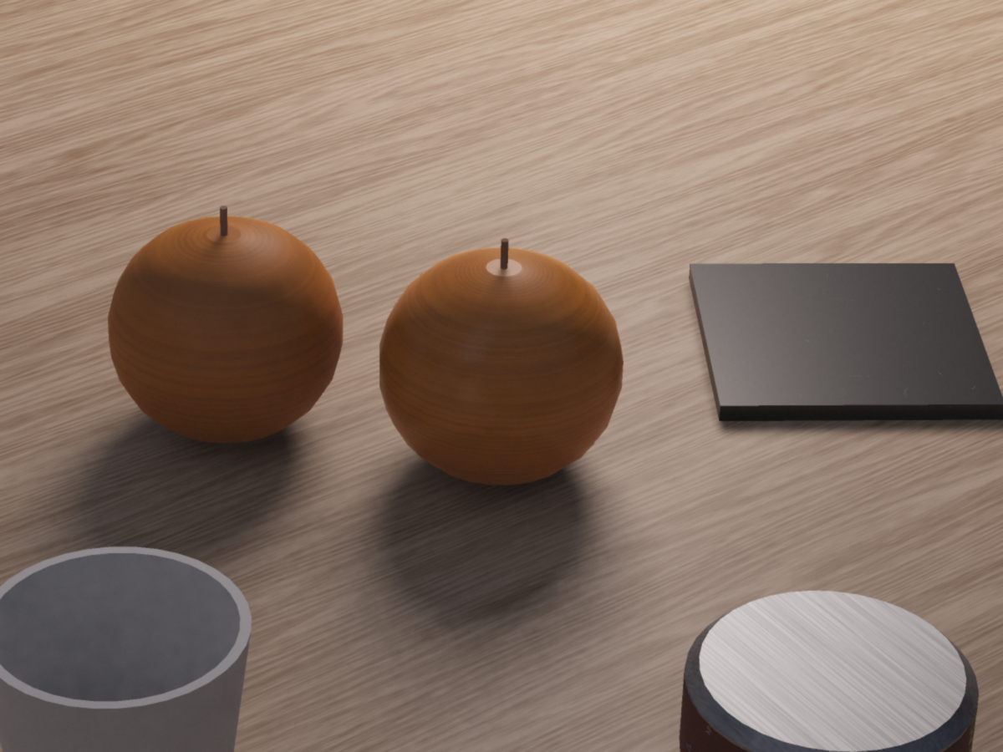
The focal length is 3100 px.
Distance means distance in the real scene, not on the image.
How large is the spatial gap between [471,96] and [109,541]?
348mm

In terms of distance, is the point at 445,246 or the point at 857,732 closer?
the point at 857,732

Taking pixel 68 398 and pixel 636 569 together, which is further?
pixel 68 398

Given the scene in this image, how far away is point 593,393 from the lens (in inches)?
39.56

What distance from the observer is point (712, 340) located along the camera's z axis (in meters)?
1.109

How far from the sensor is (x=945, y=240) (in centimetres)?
119.1

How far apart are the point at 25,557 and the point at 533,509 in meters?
0.167

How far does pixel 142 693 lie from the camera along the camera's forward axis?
0.867 metres

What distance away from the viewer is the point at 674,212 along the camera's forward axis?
1.203 m

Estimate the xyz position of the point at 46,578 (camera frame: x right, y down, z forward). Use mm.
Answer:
(-124, 55, 844)

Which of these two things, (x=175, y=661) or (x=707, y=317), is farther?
(x=707, y=317)

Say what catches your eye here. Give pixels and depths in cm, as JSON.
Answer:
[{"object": "tile", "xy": [842, 342], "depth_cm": 111.0}]

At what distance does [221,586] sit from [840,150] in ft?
1.599

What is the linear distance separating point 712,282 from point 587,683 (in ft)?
0.796

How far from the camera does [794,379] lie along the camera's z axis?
1.088 m

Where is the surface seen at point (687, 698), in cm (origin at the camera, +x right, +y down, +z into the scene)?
(5.4, 9.3, 89.4)

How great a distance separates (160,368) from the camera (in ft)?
3.330

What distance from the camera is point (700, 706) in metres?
0.885
